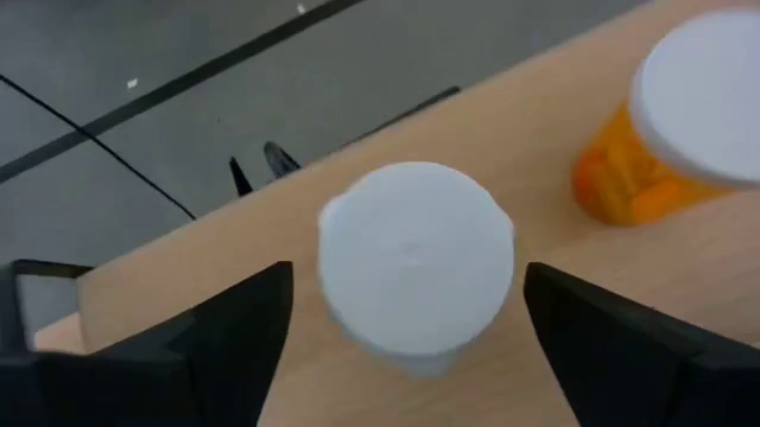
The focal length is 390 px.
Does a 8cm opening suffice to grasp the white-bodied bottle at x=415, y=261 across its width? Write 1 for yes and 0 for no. 1
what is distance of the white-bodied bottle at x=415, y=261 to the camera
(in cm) 7.7cm or so.
